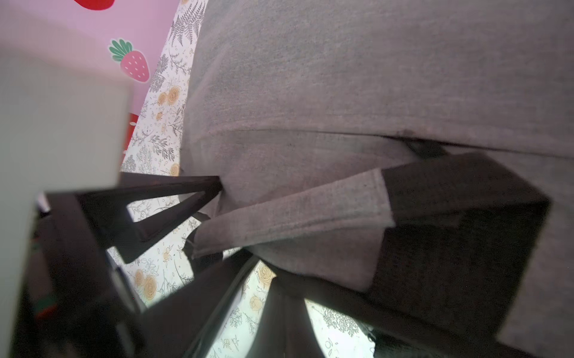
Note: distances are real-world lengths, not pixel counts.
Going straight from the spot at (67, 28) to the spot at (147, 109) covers 0.176 meters.
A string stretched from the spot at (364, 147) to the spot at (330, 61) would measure 0.043 meters.
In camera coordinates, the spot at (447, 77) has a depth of 0.070 meters.
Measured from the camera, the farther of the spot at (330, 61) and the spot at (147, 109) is the spot at (147, 109).
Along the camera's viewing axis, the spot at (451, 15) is 0.074 meters out.
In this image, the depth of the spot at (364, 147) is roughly 0.079 meters.
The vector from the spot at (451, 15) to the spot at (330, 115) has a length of 0.054 meters.
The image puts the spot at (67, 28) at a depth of 0.385 meters.
